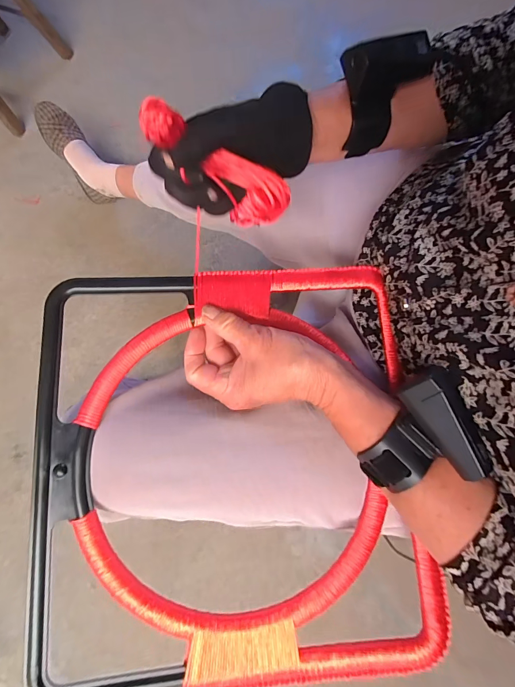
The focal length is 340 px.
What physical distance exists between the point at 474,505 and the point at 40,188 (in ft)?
3.66

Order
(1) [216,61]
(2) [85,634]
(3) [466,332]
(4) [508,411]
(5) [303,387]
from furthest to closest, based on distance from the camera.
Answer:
(1) [216,61]
(2) [85,634]
(5) [303,387]
(3) [466,332]
(4) [508,411]

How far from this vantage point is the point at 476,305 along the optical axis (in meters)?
0.23

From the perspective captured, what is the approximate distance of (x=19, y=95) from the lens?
80.1cm

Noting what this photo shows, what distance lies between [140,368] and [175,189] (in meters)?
0.57

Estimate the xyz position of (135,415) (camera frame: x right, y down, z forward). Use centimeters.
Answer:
(-10.8, 6.1, 29.8)

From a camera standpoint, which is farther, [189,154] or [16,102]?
[16,102]

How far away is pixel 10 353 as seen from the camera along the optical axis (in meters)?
0.78

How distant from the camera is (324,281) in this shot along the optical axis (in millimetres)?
335

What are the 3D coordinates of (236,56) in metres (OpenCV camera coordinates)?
(-0.070, -0.941, 1.003)

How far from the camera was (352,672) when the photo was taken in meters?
0.31

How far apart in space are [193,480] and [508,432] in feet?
0.72

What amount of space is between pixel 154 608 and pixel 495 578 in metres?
0.24

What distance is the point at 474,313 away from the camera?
0.23 metres

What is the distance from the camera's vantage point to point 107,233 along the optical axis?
836mm

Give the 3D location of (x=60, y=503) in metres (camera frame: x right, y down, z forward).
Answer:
(-0.158, 0.124, 0.274)

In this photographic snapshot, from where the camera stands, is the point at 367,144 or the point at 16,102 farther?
the point at 16,102

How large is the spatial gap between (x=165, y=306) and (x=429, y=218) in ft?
2.17

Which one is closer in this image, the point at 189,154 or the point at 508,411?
the point at 508,411

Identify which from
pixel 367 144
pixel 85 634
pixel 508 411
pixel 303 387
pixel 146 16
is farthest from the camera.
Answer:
pixel 146 16

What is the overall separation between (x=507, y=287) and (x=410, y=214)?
127 mm

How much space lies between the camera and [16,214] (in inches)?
33.11

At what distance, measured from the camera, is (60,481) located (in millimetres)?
277
